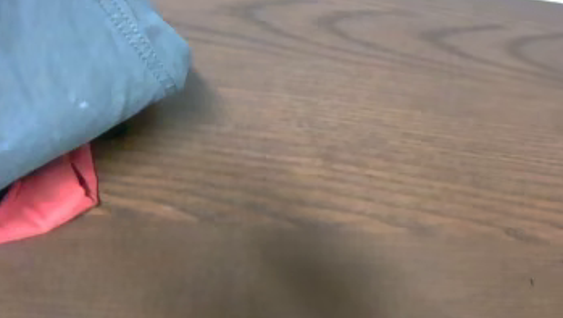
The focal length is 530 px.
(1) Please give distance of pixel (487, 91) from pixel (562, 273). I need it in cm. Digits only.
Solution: 20.2
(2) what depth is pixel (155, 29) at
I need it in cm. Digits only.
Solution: 34.4
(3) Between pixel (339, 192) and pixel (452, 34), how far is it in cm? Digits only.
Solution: 25.2
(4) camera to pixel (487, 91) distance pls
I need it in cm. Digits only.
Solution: 50.3
